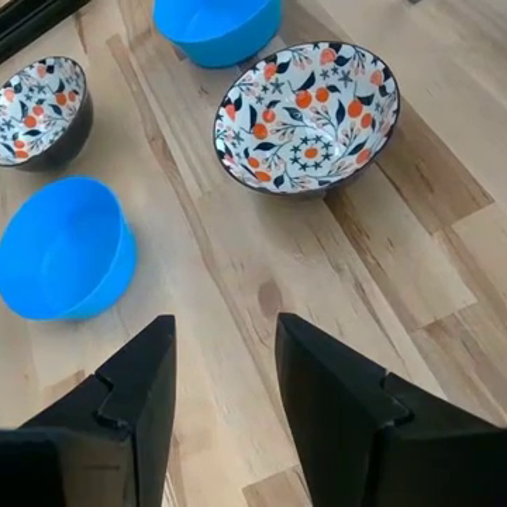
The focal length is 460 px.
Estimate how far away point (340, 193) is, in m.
0.327
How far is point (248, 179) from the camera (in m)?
0.305
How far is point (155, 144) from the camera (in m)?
0.418
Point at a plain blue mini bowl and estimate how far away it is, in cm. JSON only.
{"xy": [64, 269], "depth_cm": 40.2}
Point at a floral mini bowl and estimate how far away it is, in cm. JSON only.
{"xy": [309, 107], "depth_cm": 34.5}
